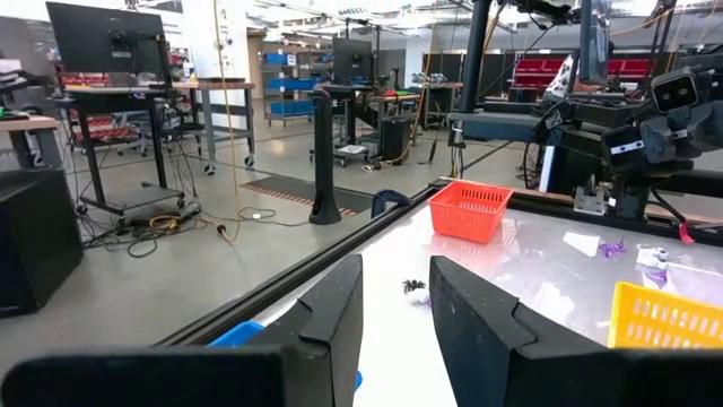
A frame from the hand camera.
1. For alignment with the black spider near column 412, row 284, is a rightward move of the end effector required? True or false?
true
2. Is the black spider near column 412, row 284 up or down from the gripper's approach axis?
down
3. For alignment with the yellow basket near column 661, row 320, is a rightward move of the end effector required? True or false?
true
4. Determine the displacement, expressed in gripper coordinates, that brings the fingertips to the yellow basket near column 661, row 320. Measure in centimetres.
right by 28.1, down by 17.0, forward by 20.1
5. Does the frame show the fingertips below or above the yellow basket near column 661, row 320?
above
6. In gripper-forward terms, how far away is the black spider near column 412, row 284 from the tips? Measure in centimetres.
29.1
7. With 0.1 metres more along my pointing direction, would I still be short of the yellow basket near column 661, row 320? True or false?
true
